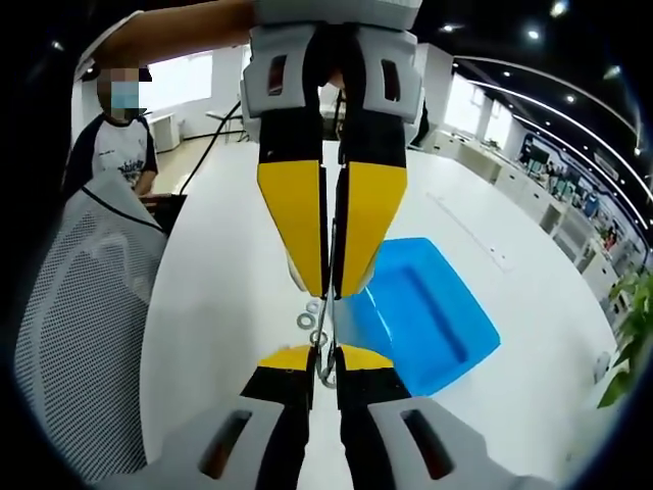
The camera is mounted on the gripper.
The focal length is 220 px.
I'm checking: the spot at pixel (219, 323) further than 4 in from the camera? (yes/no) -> yes
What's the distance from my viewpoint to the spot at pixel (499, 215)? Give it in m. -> The spot at pixel (499, 215) sits about 0.517 m away.
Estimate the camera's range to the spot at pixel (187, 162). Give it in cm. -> Close to 248.4 cm.
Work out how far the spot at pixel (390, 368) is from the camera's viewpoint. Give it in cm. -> Looks like 7.9 cm.
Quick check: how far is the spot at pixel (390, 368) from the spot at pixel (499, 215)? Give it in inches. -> About 27.1 in apart.
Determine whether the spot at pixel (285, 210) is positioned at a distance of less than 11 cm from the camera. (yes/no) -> yes
